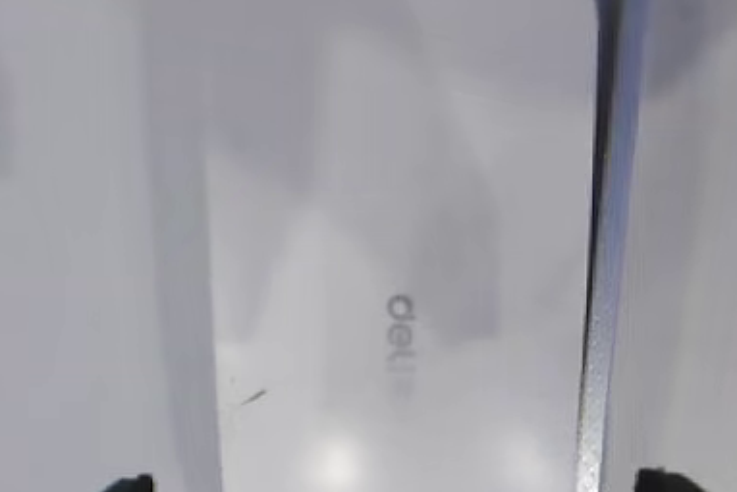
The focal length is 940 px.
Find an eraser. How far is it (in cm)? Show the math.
Position in the image: (396, 292)
Opposite edges: (213, 298), (585, 298)
Span in the image = 585 - 213 = 372 px
Real span ~ 6.0 cm
Distance from the camera = focal length * real span / span in the image = 940 * 6.0 / 372 = 15.2 cm
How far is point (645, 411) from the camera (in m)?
0.206
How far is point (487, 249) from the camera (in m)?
0.151
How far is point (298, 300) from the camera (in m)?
0.152
